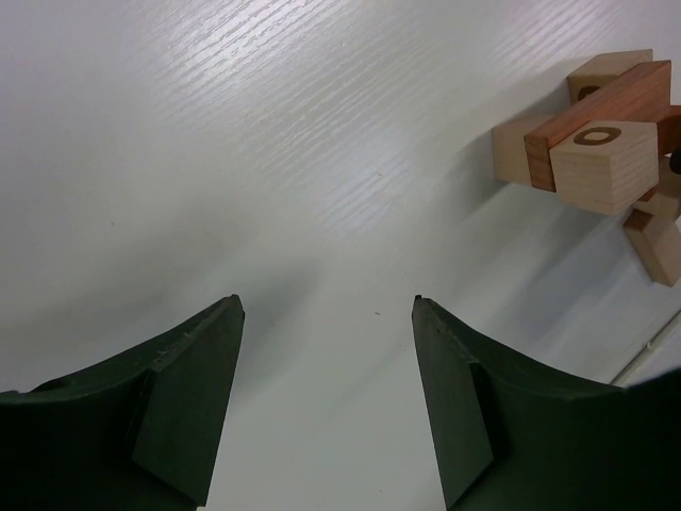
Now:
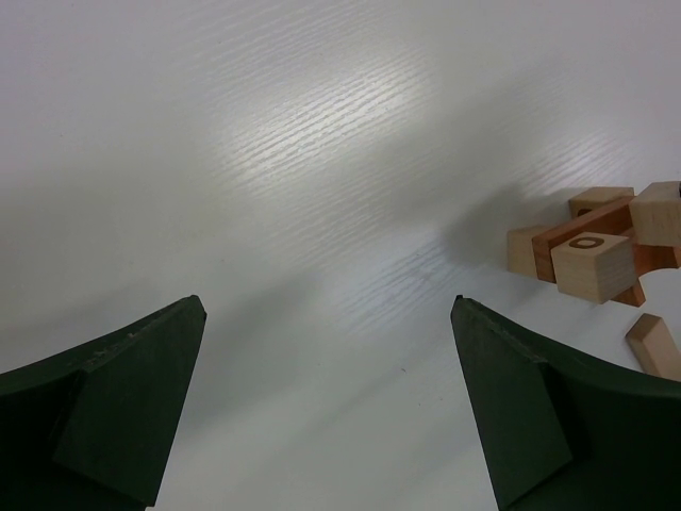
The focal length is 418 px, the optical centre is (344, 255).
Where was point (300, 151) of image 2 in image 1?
[192, 49]
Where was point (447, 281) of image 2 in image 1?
[419, 202]
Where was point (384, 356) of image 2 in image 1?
[352, 301]
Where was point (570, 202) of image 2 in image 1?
[570, 79]
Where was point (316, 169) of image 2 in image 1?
[221, 74]
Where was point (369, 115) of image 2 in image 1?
out of view
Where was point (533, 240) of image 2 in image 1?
[526, 138]
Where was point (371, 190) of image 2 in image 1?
[307, 94]
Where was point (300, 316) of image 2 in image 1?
[238, 274]
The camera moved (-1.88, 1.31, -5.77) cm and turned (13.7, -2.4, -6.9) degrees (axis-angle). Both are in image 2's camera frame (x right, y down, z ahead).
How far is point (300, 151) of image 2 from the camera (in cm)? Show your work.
Same point in image 1: (192, 49)
Lens distortion: small
With the camera's turn undone = (192, 49) rotated by (-13.7, 2.4, 6.9) degrees = (241, 150)
Parallax in x = 241 - 300 = -59 px
Pixels from centre = 241 - 344 = -103 px
Depth = (focal length · move right - pixels from centre · move ahead) / parallax = (418 · (-1.88) - (-103) · (-5.77)) / (-59) = (-785.84 - 594.31) / (-59) = -1380.15 / (-59) = 23.4 cm
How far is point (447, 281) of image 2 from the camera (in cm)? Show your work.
Same point in image 1: (419, 202)
Lens distortion: small
With the camera's turn undone = (419, 202) rotated by (-13.7, 2.4, 6.9) degrees = (437, 313)
Parallax in y = 313 - 281 = 32 px
Pixels from centre = 313 - 255 = 58 px
Depth = (focal length · move down - pixels from centre · move ahead) / parallax = (418 · 1.31 - 58 · (-5.77)) / 32 = (547.58 - (-334.66)) / 32 = 882.24 / 32 = 27.6 cm
